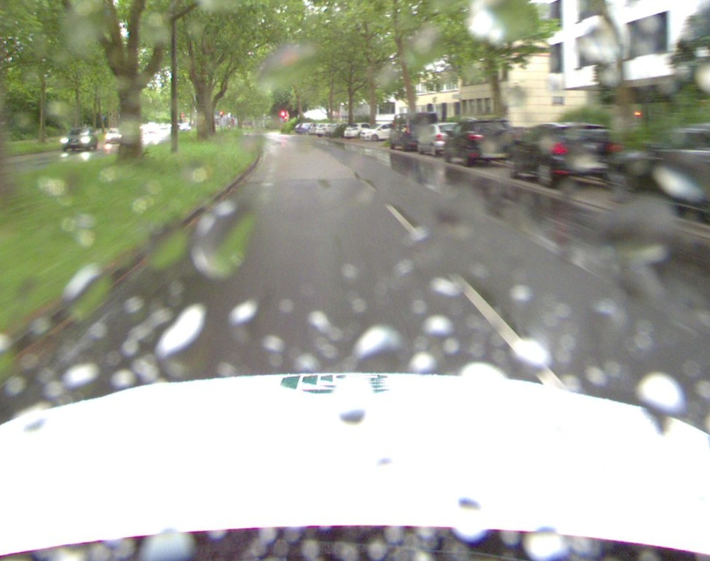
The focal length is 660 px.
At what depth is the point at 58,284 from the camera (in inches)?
228

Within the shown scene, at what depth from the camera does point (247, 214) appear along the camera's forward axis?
38.3 feet

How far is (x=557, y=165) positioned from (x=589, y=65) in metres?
31.1

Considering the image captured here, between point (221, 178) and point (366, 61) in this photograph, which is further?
point (366, 61)

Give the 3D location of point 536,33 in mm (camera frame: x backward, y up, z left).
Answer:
(-26073, 9989, -7499)

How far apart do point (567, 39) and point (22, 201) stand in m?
41.9

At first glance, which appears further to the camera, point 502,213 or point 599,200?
point 599,200

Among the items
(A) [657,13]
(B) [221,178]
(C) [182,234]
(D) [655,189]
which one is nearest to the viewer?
(C) [182,234]

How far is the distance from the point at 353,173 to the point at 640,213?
1096 centimetres

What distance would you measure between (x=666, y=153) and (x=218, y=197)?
28.3 feet

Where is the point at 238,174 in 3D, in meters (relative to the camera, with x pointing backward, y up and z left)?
(-18.92, 3.06, 3.41)

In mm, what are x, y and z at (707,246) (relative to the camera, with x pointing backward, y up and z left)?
(-8055, 445, -4109)

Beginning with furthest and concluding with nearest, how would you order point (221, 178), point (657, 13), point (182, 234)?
point (657, 13) > point (221, 178) > point (182, 234)

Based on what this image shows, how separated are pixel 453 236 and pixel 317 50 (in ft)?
164

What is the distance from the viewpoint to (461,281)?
659 centimetres

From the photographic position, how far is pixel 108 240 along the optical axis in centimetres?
776

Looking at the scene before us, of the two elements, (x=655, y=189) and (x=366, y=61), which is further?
(x=366, y=61)

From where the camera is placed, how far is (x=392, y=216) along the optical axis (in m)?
11.0

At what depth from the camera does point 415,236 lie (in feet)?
30.0

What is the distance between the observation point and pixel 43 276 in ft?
19.7

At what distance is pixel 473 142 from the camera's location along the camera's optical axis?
2132 centimetres

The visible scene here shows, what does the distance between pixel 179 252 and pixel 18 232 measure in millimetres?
2027

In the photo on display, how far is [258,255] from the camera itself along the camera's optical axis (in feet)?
26.1
